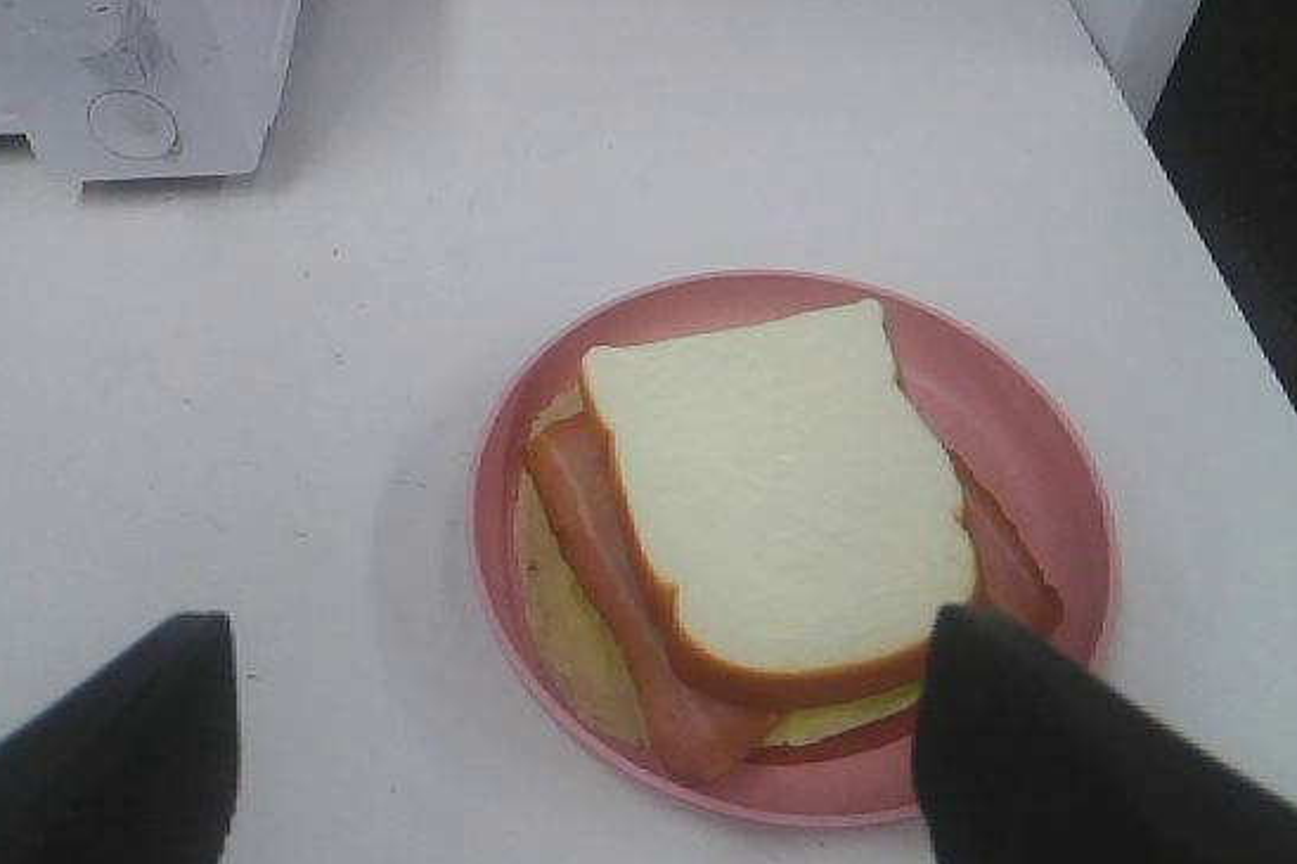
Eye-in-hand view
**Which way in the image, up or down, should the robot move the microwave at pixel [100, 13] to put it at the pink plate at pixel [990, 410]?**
Down.

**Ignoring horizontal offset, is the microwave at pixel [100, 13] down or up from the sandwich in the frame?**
Up.

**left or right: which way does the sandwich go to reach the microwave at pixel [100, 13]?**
Left.

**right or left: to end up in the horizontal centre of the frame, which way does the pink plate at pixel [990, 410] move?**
Left.

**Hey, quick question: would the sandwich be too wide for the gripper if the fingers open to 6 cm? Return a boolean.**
True

